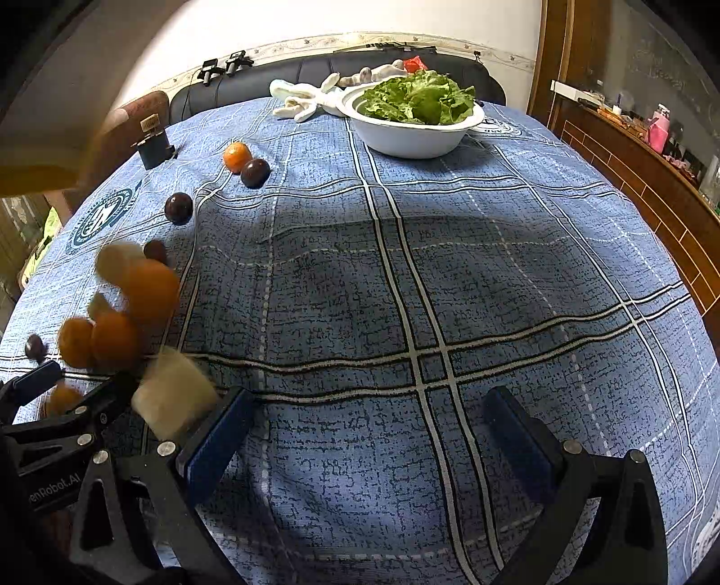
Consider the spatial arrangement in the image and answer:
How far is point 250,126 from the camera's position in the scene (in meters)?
0.341

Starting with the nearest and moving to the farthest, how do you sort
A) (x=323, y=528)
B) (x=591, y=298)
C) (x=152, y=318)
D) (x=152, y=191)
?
1. (x=323, y=528)
2. (x=152, y=318)
3. (x=591, y=298)
4. (x=152, y=191)

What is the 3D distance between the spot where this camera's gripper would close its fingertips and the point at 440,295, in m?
0.059

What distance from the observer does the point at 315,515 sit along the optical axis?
0.264 ft

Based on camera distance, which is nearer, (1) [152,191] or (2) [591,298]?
(2) [591,298]

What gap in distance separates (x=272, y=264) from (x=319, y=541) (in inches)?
5.64

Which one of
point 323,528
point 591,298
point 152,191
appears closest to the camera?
point 323,528

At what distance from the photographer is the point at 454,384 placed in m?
0.113

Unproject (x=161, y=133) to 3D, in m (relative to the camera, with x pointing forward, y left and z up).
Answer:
(0.285, 0.332, 0.286)

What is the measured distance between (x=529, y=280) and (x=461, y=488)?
0.121m

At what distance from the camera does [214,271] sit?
6.05 inches

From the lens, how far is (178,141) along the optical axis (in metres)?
0.353

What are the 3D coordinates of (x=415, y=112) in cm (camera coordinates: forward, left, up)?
(22.4, -4.9, 19.9)

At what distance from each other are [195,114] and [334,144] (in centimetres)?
145.5

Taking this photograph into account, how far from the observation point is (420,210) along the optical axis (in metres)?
0.182

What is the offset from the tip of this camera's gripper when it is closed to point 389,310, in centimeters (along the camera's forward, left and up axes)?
(0.5, -1.0, 3.6)

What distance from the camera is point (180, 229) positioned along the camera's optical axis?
188mm

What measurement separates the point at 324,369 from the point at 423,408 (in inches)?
1.79

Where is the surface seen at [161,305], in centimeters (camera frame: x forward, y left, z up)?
(10.2, 9.5, 0.2)

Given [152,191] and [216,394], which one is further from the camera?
[152,191]

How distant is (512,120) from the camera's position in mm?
365

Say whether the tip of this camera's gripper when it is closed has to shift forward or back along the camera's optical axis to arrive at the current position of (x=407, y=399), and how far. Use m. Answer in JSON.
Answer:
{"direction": "back", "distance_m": 0.019}

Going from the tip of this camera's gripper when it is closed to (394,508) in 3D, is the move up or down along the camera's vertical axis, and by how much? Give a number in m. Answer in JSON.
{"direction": "down", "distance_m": 0.036}

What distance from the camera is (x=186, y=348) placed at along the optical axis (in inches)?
4.87

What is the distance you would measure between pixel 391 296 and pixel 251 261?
3.46 inches

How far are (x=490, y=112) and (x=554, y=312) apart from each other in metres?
0.471
